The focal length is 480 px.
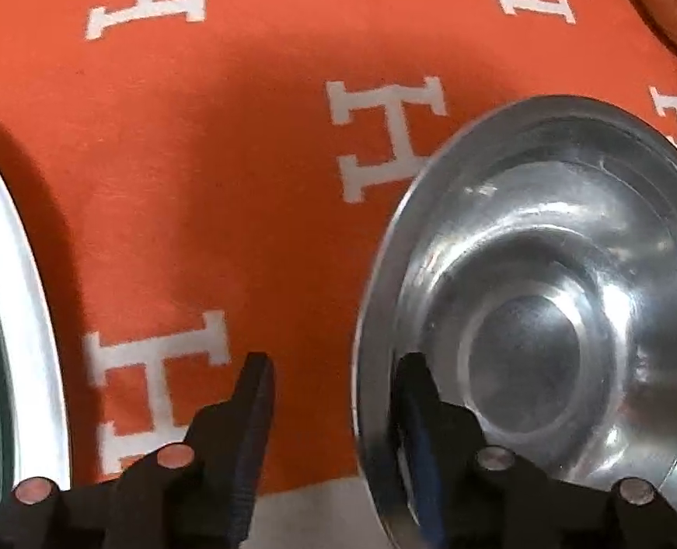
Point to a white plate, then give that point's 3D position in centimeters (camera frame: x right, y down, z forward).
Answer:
(13, 218), at (-9.2, -1.5, 11.2)

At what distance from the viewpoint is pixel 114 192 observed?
0.138 metres

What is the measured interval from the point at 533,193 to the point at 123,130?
0.133 metres

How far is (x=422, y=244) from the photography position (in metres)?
0.103

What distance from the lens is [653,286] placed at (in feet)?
0.479

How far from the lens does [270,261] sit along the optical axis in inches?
5.74

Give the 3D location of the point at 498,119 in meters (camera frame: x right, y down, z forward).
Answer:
(0.040, -0.038, 0.110)

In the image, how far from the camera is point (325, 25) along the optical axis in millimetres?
161

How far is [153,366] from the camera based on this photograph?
5.28 inches

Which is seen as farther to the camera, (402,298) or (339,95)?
(339,95)

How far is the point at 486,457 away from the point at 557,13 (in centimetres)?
21.0

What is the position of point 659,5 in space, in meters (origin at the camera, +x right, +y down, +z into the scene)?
(0.175, -0.141, 0.184)

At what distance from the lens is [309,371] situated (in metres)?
0.144

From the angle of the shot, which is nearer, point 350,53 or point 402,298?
point 402,298

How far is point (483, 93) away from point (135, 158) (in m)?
0.130

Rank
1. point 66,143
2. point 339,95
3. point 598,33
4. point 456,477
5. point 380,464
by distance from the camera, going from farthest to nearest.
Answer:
1. point 598,33
2. point 339,95
3. point 66,143
4. point 380,464
5. point 456,477

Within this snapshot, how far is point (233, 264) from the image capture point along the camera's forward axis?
143 mm

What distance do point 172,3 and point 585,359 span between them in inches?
7.86

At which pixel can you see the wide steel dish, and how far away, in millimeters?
[556, 310], 154 millimeters
